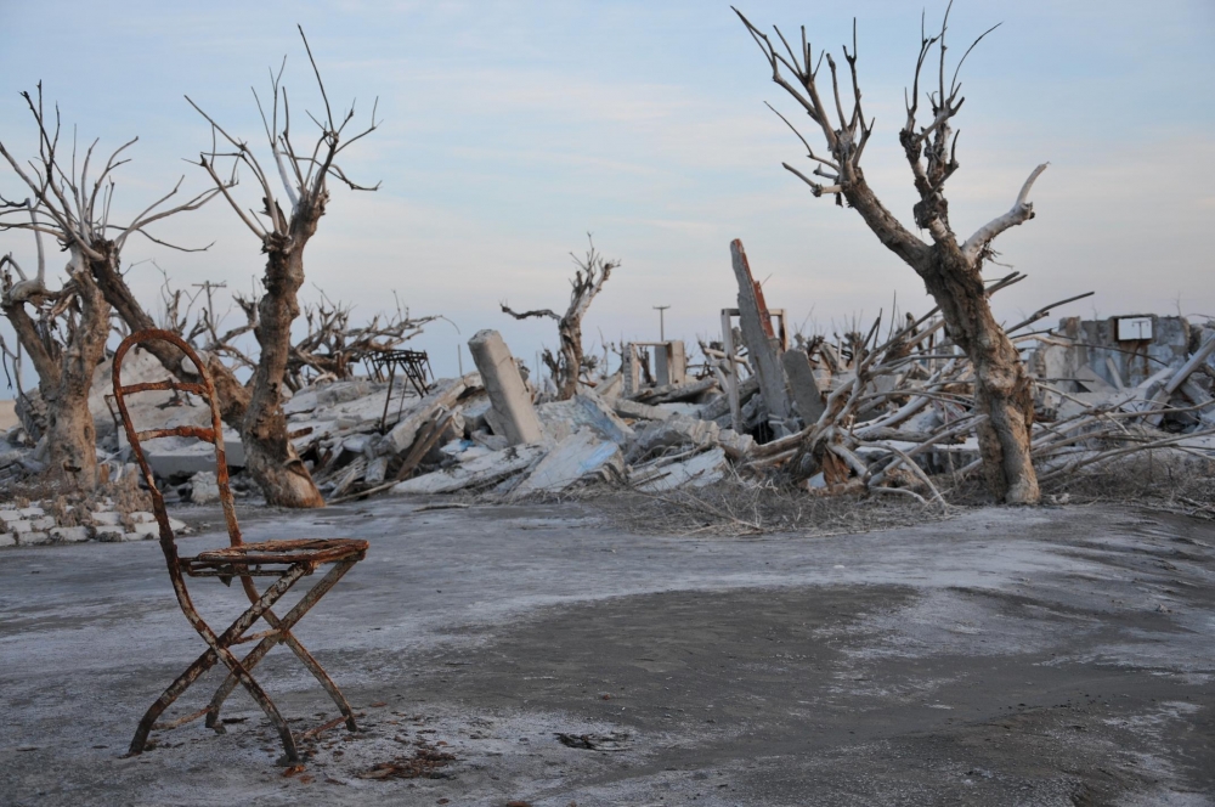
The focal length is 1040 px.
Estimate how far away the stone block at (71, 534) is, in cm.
950.0
